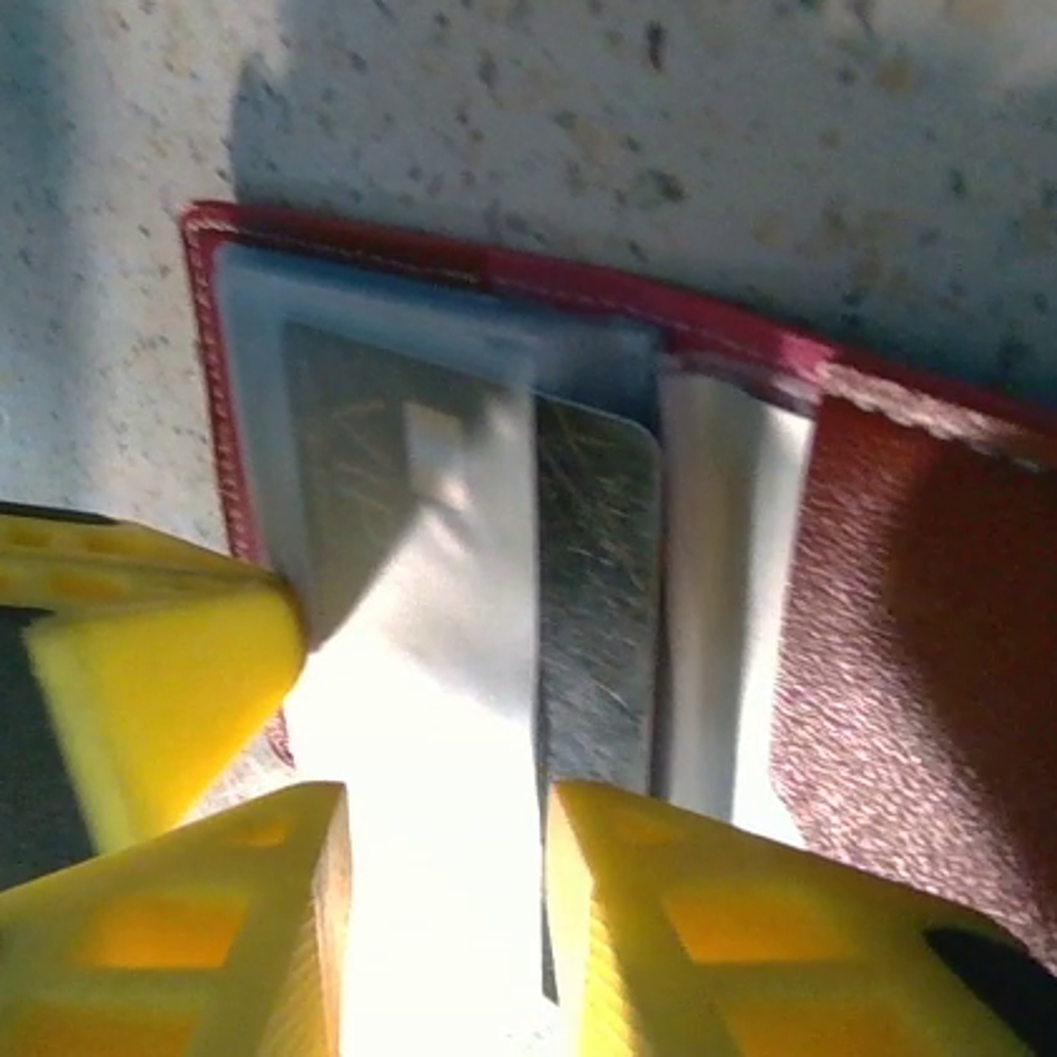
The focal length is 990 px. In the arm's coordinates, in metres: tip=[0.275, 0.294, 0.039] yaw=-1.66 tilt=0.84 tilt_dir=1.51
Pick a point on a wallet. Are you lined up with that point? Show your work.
Wallet: pixel (734, 566)
Going straight down, the gripper lands at: (587, 728)
Gap right in the image ~ 0.012 m
Gap up in the image ~ 0.025 m
Image right, in the arm's axes = (cos(yaw), sin(yaw)) = (cos(-1.66), sin(-1.66)) = (-0.089, -0.996)
Image up, in the arm's axes = (-sin(yaw), cos(yaw)) = (0.996, -0.089)
Move = gap right * image right + gap up * image up = 0.012 * (-0.089, -0.996) + 0.025 * (0.996, -0.089) = (0.024, -0.014) m
Goal = tip + move = (0.275, 0.294) + (0.024, -0.014) = (0.299, 0.280) m
Length of the move = sqrt(0.024**2 + (-0.014)**2) = 0.028 m
Lined up (within 0.02 m)? 0.028 >= 0.02, so no
